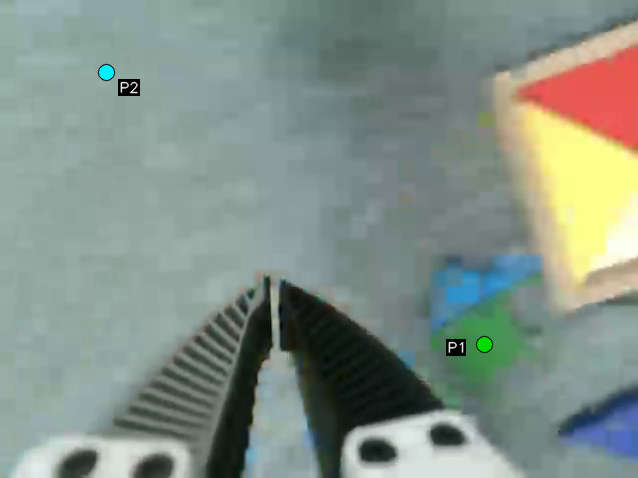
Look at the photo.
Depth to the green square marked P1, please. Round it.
About 9 inches.
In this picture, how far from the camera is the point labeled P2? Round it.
About 7 inches.
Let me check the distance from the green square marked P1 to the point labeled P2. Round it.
About 8 inches.
